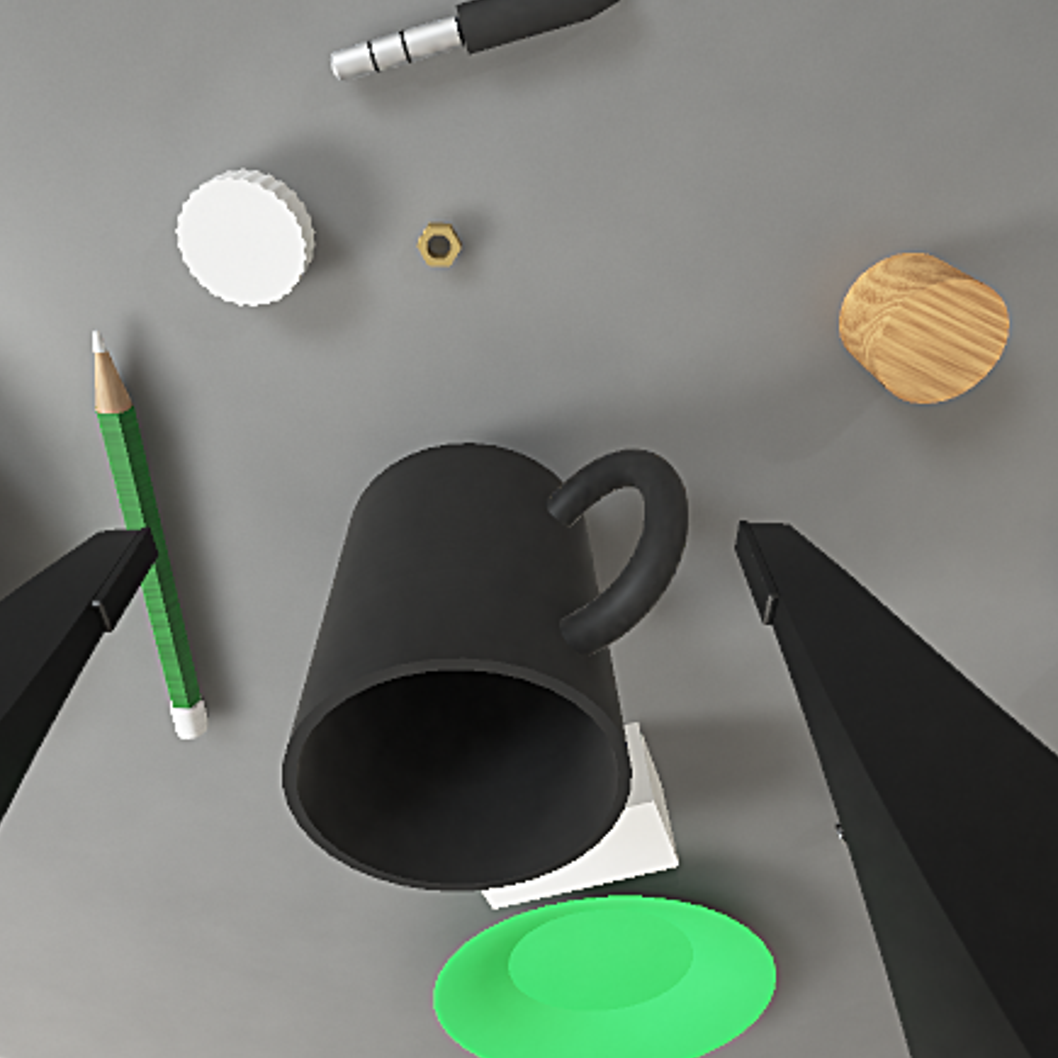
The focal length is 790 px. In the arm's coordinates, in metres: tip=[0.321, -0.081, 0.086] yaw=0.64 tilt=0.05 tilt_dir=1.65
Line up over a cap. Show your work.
Cap: at (246, 237)
Going straight down, the gripper lands at: (468, 279)
Error right in the image ≈ -0.052 m
Error up in the image ≈ 0.015 m
Image right, in the arm's axes = (cos(yaw), sin(yaw)) = (cos(0.64), sin(0.64)) = (0.802, 0.597)
Image up, in the arm's axes = (-sin(yaw), cos(yaw)) = (-0.597, 0.802)
Move = error right × image right + error up × image up = -0.052 × (0.802, 0.597) + 0.015 × (-0.597, 0.802) = (-0.051, -0.019) m
New position = tip + move = (0.321, -0.081) + (-0.051, -0.019) = (0.270, -0.100) m
Distance to move = √((-0.051)² + (-0.019)²) = 0.054 m
Already lined up (within 0.02 m)? 0.054 ≥ 0.02, so no
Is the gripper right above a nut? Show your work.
Nut: at (434, 256)
Going straight down, the gripper lands at: (468, 279)
Error right in the image ≈ -0.008 m
Error up in the image ≈ 0.007 m
Image right, in the arm's axes = (cos(yaw), sin(yaw)) = (cos(0.64), sin(0.64)) = (0.802, 0.597)
Image up, in the arm's axes = (-sin(yaw), cos(yaw)) = (-0.597, 0.802)
Move = error right × image right + error up × image up = -0.008 × (0.802, 0.597) + 0.007 × (-0.597, 0.802) = (-0.011, 0.001) m
New position = tip + move = (0.321, -0.081) + (-0.011, 0.001) = (0.310, -0.080) m
Distance to move = √((-0.011)² + 0.001²) = 0.011 m
Lined up (within 0.02 m)? 0.011 < 0.02, so yes
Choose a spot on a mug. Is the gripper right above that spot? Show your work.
Mug: at (475, 601)
Going straight down, the gripper lands at: (468, 279)
Error right in the image ≈ 0.001 m
Error up in the image ≈ -0.048 m
Image right, in the arm's axes = (cos(yaw), sin(yaw)) = (cos(0.64), sin(0.64)) = (0.802, 0.597)
Image up, in the arm's axes = (-sin(yaw), cos(yaw)) = (-0.597, 0.802)
Move = error right × image right + error up × image up = 0.001 × (0.802, 0.597) + (-0.048) × (-0.597, 0.802) = (0.029, -0.038) m
New position = tip + move = (0.321, -0.081) + (0.029, -0.038) = (0.350, -0.119) m
Distance to move = √(0.029² + (-0.038)²) = 0.048 m
Lined up (within 0.02 m)? 0.048 ≥ 0.02, so no
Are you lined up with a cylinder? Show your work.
Cylinder: at (923, 327)
Going straight down, the gripper lands at: (468, 279)
Error right in the image ≈ 0.111 m
Error up in the image ≈ -0.007 m
Image right, in the arm's axes = (cos(yaw), sin(yaw)) = (cos(0.64), sin(0.64)) = (0.802, 0.597)
Image up, in the arm's axes = (-sin(yaw), cos(yaw)) = (-0.597, 0.802)
Move = error right × image right + error up × image up = 0.111 × (0.802, 0.597) + (-0.007) × (-0.597, 0.802) = (0.093, 0.061) m
New position = tip + move = (0.321, -0.081) + (0.093, 0.061) = (0.414, -0.020) m
Distance to move = √(0.093² + 0.061²) = 0.111 m
Lined up (within 0.02 m)? 0.111 ≥ 0.02, so no
